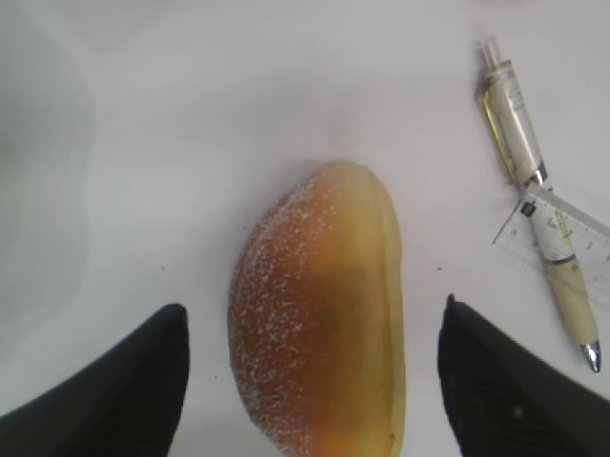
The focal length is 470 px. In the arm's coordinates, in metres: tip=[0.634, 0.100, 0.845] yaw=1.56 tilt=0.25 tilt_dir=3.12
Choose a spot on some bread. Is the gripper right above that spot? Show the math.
Bread: at (316, 345)
Where the gripper would land: (313, 308)
Gap right in the image ~ 0.001 m
Gap up in the image ~ -0.011 m
Image right, in the arm's axes = (cos(yaw), sin(yaw)) = (cos(1.56), sin(1.56)) = (0.011, 1.000)
Image up, in the arm's axes = (-sin(yaw), cos(yaw)) = (-1.000, 0.011)
Move = gap right * image right + gap up * image up = 0.001 * (0.011, 1.000) + (-0.011) * (-1.000, 0.011) = (0.011, 0.001) m
Goal = tip + move = (0.634, 0.100) + (0.011, 0.001) = (0.645, 0.101) m
Length of the move = sqrt(0.011**2 + 0.001**2) = 0.011 m
Lined up (within 0.02 m)? 0.011 < 0.02, so yes
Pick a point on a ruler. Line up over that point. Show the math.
Ruler: at (589, 235)
Where the gripper would land: (313, 308)
Gap right in the image ~ 0.114 m
Gap up in the image ~ 0.014 m
Image right, in the arm's axes = (cos(yaw), sin(yaw)) = (cos(1.56), sin(1.56)) = (0.011, 1.000)
Image up, in the arm's axes = (-sin(yaw), cos(yaw)) = (-1.000, 0.011)
Move = gap right * image right + gap up * image up = 0.114 * (0.011, 1.000) + 0.014 * (-1.000, 0.011) = (-0.013, 0.114) m
Goal = tip + move = (0.634, 0.100) + (-0.013, 0.114) = (0.621, 0.214) m
Length of the move = sqrt((-0.013)**2 + 0.114**2) = 0.115 m
Already lined up (within 0.02 m)? 0.115 >= 0.02, so no
